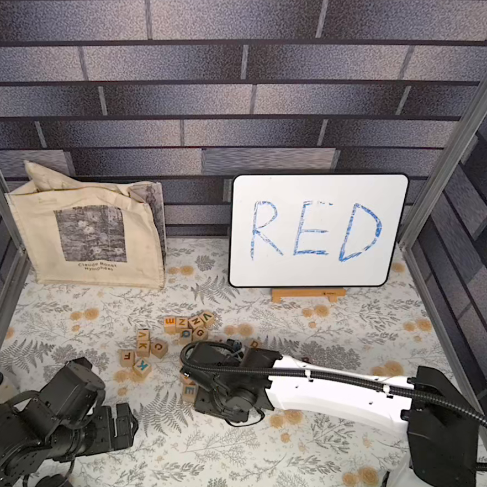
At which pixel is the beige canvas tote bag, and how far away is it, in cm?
(70, 229), 100.8 cm
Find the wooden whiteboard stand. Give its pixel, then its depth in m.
(277, 294), 1.068 m
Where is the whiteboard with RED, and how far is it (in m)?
(323, 229), 0.984 m
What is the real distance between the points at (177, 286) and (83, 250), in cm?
27.3
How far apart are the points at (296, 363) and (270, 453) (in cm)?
37.8
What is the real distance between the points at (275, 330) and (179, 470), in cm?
41.3
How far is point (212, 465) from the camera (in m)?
0.824
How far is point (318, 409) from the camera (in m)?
0.532
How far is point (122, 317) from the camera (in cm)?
105.9
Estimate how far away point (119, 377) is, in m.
0.951
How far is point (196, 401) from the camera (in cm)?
72.6
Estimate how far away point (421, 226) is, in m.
1.204
